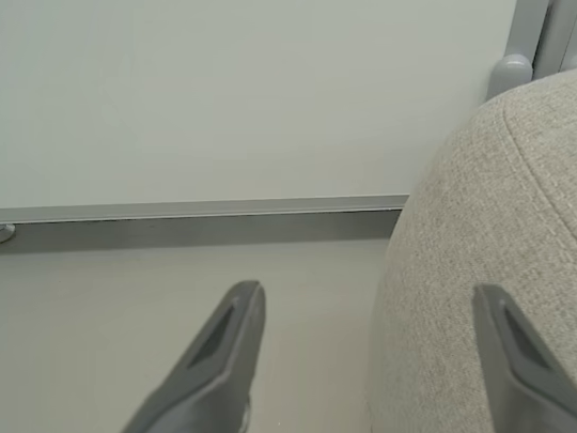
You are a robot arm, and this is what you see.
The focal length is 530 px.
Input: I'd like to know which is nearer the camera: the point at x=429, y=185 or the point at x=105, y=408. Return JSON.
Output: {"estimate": "point at x=429, y=185"}
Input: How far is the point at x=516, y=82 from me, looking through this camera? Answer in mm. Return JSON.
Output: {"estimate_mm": 478}
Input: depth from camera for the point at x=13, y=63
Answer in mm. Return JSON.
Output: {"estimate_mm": 482}
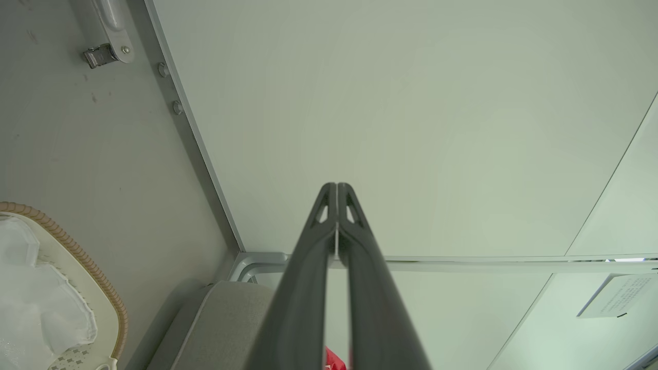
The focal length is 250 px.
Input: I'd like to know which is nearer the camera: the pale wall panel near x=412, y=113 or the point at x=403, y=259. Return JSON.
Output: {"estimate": "pale wall panel near x=412, y=113"}
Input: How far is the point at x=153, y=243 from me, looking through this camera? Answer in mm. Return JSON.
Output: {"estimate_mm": 602}
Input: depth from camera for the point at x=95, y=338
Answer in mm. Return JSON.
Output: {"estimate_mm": 362}
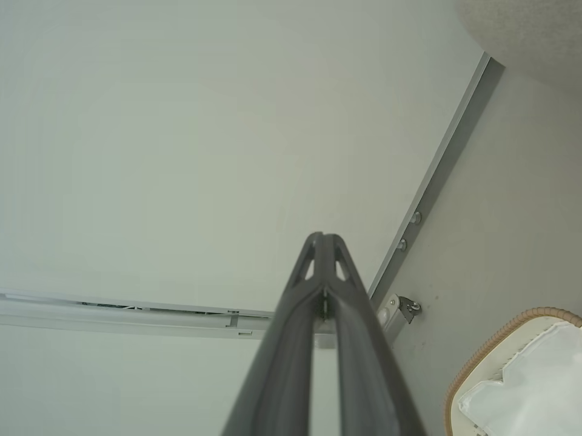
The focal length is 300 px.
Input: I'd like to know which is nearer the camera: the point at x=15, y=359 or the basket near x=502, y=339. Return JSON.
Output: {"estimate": "basket near x=502, y=339"}
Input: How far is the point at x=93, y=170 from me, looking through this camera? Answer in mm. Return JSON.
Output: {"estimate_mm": 669}
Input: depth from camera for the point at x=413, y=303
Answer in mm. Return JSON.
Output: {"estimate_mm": 768}
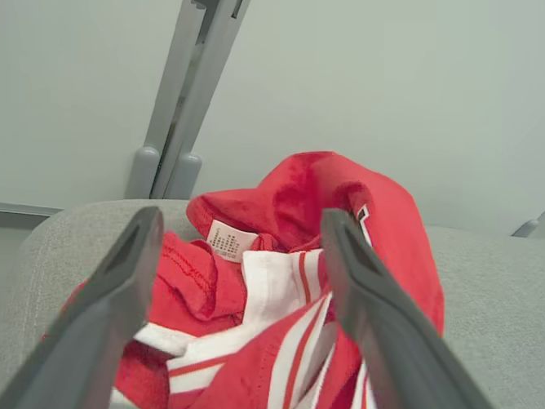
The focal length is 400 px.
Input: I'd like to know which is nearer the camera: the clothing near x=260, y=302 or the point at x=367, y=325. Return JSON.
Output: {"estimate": "point at x=367, y=325"}
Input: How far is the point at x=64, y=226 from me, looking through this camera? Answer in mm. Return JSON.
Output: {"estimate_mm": 332}
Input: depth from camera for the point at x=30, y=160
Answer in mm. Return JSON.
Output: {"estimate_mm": 568}
